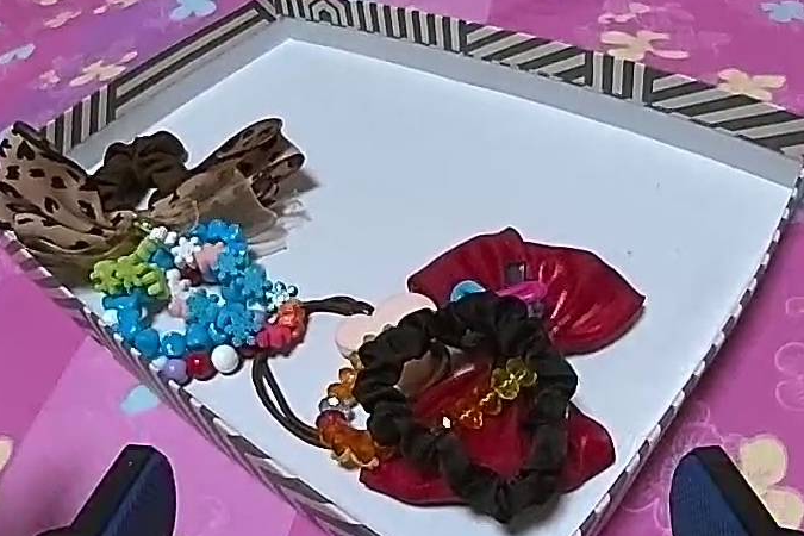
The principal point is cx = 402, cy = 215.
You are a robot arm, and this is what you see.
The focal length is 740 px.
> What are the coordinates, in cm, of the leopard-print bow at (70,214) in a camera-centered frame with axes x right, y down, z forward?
(-13.9, -2.0, 27.8)
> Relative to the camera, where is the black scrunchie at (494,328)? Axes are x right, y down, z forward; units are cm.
(2.4, 1.9, 21.3)
